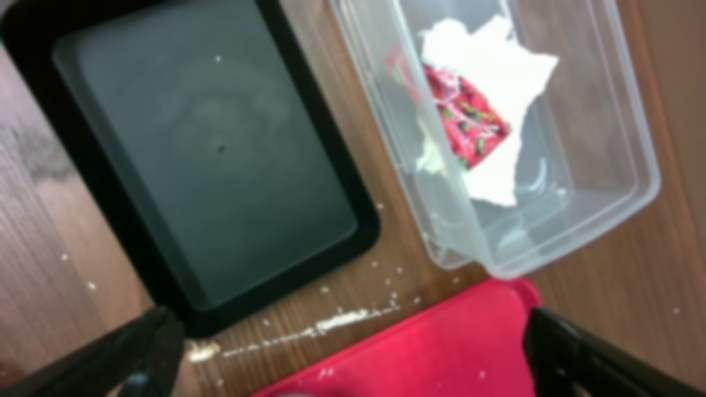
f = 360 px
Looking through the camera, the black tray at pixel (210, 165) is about 31 cm away.
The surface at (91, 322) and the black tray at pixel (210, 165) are 16 cm apart.
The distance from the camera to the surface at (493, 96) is 34 cm.
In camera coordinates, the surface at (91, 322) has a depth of 29 cm.
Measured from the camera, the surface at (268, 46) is 32 cm away.
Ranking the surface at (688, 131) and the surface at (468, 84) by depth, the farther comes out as the surface at (688, 131).
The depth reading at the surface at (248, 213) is 32 cm.
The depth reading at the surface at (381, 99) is 35 cm.
